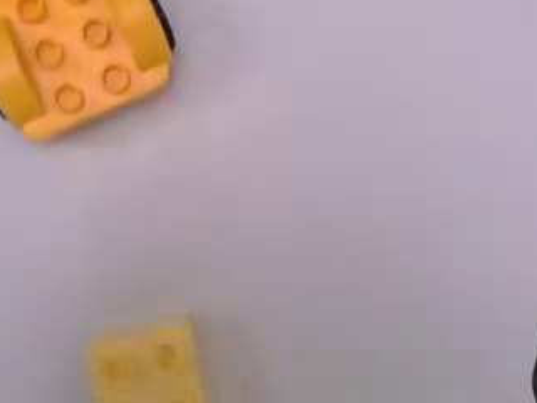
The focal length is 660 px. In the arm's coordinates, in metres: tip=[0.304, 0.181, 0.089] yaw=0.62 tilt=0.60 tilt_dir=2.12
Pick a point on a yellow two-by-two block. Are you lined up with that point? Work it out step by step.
Yellow two-by-two block: at (153, 400)
Spot straight below the gripper: (200, 276)
Offset right in the picture ≈ -0.014 m
Offset up in the picture ≈ -0.034 m
Picture right, in the arm's axes = (cos(yaw), sin(yaw)) = (cos(0.62), sin(0.62)) = (0.814, 0.581)
Picture up, in the arm's axes = (-sin(yaw), cos(yaw)) = (-0.581, 0.814)
Move = offset right × picture right + offset up × picture up = -0.014 × (0.814, 0.581) + (-0.034) × (-0.581, 0.814) = (0.008, -0.036) m
New position = tip + move = (0.304, 0.181) + (0.008, -0.036) = (0.312, 0.145) m
Distance to move = √(0.008² + (-0.036)²) = 0.037 m
Lined up (within 0.02 m)? 0.037 ≥ 0.02, so no
